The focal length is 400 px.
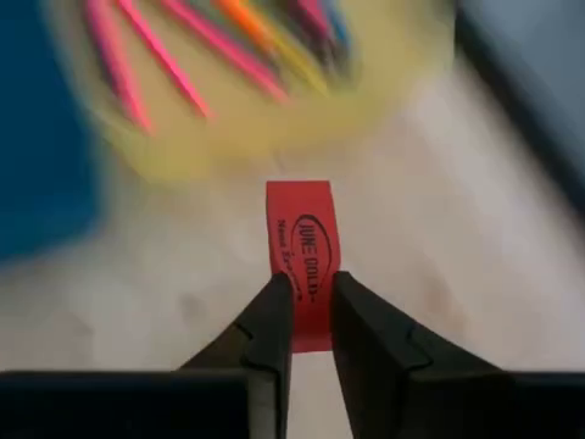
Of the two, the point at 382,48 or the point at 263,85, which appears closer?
the point at 263,85

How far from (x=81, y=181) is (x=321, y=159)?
0.14m

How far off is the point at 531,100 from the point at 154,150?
0.25 meters

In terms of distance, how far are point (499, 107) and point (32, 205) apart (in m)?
0.30

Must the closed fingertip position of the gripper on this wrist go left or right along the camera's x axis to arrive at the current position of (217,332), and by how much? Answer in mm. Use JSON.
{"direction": "left", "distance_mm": 42}

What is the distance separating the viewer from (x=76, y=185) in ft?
0.65

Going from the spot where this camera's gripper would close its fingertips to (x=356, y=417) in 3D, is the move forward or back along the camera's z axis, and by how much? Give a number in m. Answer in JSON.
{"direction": "back", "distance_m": 0.028}

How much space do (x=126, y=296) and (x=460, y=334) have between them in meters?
0.18

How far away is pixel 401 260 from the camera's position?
23.4 centimetres

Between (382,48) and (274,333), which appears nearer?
(274,333)

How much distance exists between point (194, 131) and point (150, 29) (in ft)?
0.24

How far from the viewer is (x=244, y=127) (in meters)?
0.23

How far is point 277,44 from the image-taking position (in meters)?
0.26

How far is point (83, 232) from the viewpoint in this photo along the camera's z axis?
0.632 feet

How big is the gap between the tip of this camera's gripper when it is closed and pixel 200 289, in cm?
10.5

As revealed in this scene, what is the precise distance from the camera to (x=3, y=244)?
0.17 meters

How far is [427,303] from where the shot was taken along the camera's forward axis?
0.753ft

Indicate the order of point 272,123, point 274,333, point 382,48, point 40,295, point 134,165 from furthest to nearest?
point 382,48 → point 272,123 → point 134,165 → point 40,295 → point 274,333

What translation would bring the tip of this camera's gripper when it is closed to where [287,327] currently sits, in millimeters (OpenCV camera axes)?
(-5, 1, -36)

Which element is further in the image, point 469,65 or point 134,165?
point 469,65

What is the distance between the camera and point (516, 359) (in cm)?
23.2

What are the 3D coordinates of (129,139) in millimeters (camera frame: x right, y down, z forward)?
(-90, -44, 214)

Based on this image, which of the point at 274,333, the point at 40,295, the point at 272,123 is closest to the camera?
the point at 274,333

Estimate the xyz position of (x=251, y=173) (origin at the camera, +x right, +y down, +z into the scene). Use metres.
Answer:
(-0.024, -0.026, 0.227)

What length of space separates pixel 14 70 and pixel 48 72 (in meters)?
0.02

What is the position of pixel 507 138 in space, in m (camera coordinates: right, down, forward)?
(0.149, -0.056, 0.283)

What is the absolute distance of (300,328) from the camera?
98mm
